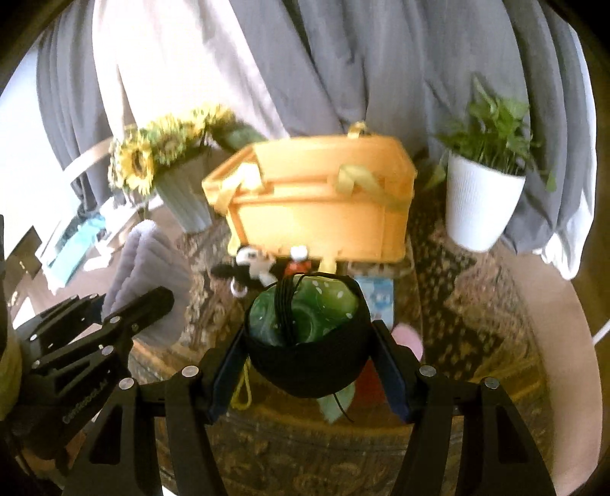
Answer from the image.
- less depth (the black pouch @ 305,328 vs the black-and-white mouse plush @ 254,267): black pouch
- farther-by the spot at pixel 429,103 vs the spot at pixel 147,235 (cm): 21.5
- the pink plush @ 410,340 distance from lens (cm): 21.6
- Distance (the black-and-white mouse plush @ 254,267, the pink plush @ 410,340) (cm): 20.7
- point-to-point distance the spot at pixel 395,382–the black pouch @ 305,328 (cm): 4.1
